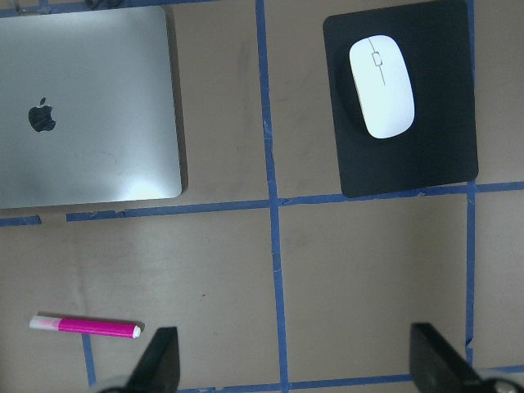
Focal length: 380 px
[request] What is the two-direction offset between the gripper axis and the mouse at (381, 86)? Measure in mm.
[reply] In the gripper's frame, pointing the fingers straight at the mouse at (381, 86) calls for a shift of 115 mm right and 154 mm up.
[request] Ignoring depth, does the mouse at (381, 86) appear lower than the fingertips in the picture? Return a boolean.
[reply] False.
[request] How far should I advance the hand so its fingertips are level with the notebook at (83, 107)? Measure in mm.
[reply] It's 287 mm.
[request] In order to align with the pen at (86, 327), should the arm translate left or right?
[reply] I'm going with left.
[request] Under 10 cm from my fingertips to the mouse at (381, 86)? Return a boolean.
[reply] false
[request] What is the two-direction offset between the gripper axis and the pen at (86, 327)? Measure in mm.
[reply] To line the gripper up with the pen at (86, 327) in its own frame, it should move 232 mm left and 131 mm down.
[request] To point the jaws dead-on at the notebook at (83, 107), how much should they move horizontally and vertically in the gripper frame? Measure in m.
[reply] Aligning the claw with the notebook at (83, 107) in the gripper's frame takes 0.220 m left and 0.134 m up.
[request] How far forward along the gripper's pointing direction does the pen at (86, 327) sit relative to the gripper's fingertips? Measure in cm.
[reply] About 29.7 cm along the axis.
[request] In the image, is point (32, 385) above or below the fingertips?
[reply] Point (32, 385) appears below the fingertips in the image.
